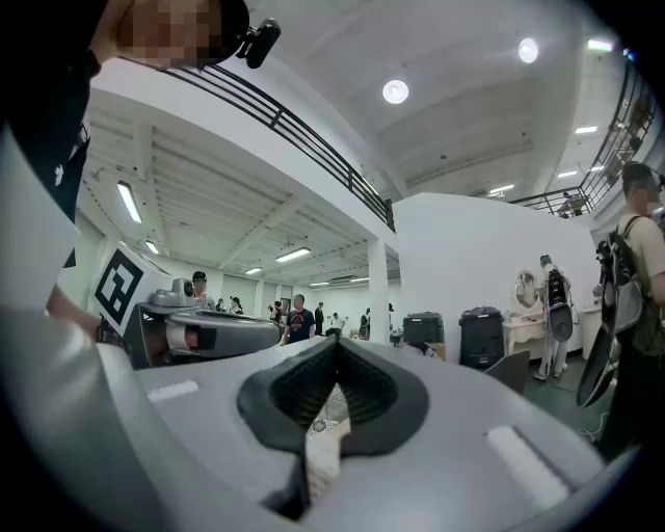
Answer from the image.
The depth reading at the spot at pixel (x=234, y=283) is 5.02 m.
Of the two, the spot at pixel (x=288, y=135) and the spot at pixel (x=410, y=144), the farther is the spot at pixel (x=410, y=144).
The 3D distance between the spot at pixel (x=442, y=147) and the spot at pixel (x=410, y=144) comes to 1.15 m.
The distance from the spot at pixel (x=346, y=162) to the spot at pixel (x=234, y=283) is 5.28 m.
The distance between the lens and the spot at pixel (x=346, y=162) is 2.61 m.
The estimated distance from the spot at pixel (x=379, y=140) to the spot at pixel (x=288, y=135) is 3.95 m.
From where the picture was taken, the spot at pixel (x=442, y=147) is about 4.06 m away.
